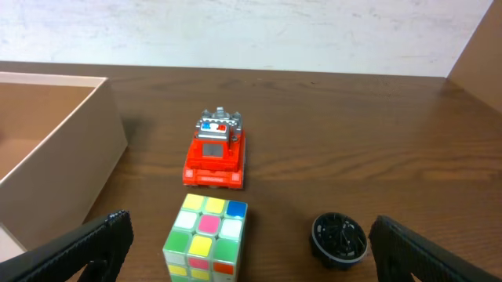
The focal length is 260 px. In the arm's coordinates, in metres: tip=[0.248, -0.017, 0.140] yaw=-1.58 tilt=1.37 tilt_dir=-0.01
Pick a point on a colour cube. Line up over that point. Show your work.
Colour cube: at (202, 246)
Going straight down, the gripper lands: below the picture
Gap right in the picture ≈ -0.033 m
Gap up in the picture ≈ 0.050 m
Picture right, in the arm's axes = (cos(yaw), sin(yaw)) = (cos(-1.58), sin(-1.58)) = (-0.009, -1.000)
Picture up, in the arm's axes = (-sin(yaw), cos(yaw)) = (1.000, -0.009)
Move = gap right × picture right + gap up × picture up = -0.033 × (-0.009, -1.000) + 0.050 × (1.000, -0.009) = (0.050, 0.033) m
Goal = tip + move = (0.248, -0.017) + (0.050, 0.033) = (0.298, 0.016) m
Distance to move = √(0.050² + 0.033²) = 0.060 m
Already lined up (within 0.02 m)? 0.060 ≥ 0.02, so no
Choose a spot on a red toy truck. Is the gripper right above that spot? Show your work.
Red toy truck: at (213, 168)
Going straight down, the gripper lands: below the picture
Gap right in the picture ≈ -0.039 m
Gap up in the picture ≈ 0.157 m
Picture right, in the arm's axes = (cos(yaw), sin(yaw)) = (cos(-1.58), sin(-1.58)) = (-0.009, -1.000)
Picture up, in the arm's axes = (-sin(yaw), cos(yaw)) = (1.000, -0.009)
Move = gap right × picture right + gap up × picture up = -0.039 × (-0.009, -1.000) + 0.157 × (1.000, -0.009) = (0.157, 0.038) m
Goal = tip + move = (0.248, -0.017) + (0.157, 0.038) = (0.405, 0.021) m
Distance to move = √(0.157² + 0.038²) = 0.162 m
Lined up (within 0.02 m)? 0.162 ≥ 0.02, so no
